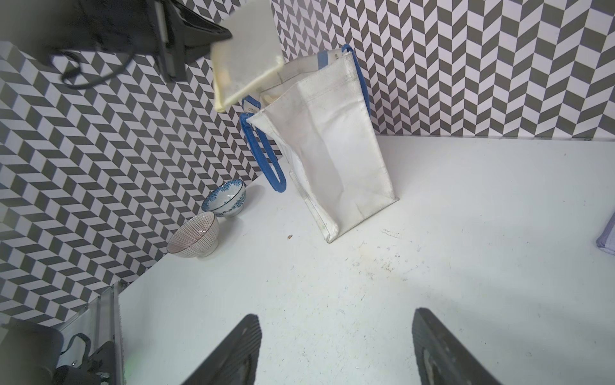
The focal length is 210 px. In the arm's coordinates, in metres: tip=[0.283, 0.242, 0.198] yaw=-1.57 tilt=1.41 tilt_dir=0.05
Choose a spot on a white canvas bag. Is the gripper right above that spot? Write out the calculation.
White canvas bag: at (332, 159)
Spot straight below the gripper: below the image
Gap right in the image ≈ -0.004 m
Gap up in the image ≈ 0.252 m
Image right, in the arm's axes = (cos(yaw), sin(yaw)) = (cos(-1.57), sin(-1.57)) = (0.001, -1.000)
Image up, in the arm's axes = (-sin(yaw), cos(yaw)) = (1.000, 0.001)
Move = gap right * image right + gap up * image up = -0.004 * (0.001, -1.000) + 0.252 * (1.000, 0.001) = (0.252, 0.004) m
Goal = tip + move = (0.283, 0.242) + (0.252, 0.004) = (0.535, 0.246) m
Length of the move = sqrt(0.252^2 + 0.004^2) = 0.252 m
Lined up (within 0.02 m)? 0.252 >= 0.02, so no
